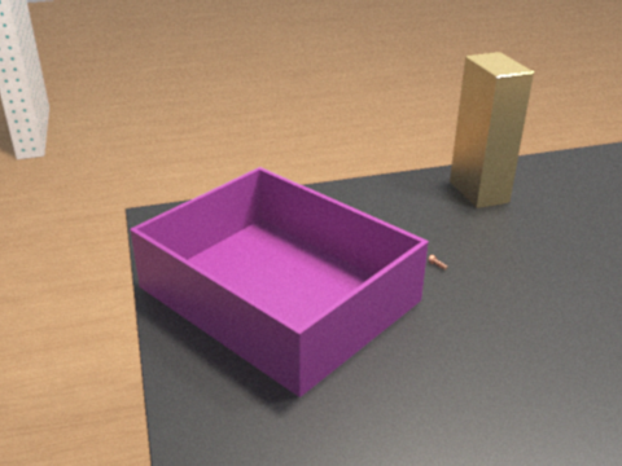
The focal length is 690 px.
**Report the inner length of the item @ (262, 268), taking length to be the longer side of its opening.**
11 inches

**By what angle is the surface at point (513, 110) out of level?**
90°

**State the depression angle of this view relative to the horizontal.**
33°

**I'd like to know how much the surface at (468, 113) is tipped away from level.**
90°

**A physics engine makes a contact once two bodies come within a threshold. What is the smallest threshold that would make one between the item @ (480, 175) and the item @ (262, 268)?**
10 inches

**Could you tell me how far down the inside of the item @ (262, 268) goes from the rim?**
3 inches

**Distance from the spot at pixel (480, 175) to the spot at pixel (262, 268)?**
15 inches

